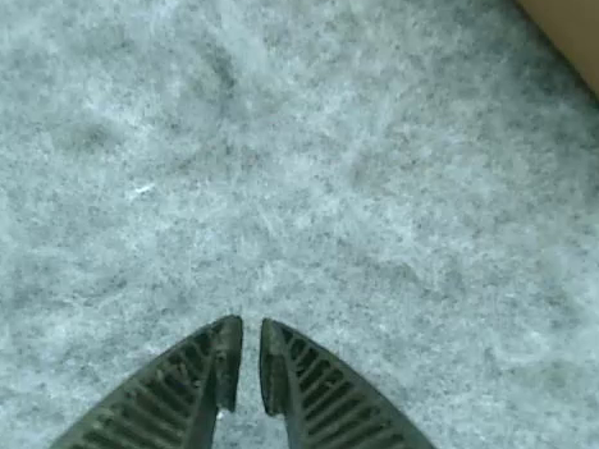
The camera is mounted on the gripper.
* **camera depth of the surface at column 325, row 91 (cm):** 14.9
* **sensor-to-surface at column 314, row 51 distance (cm):** 15.1
* **distance camera to the surface at column 12, row 164 (cm):** 14.9
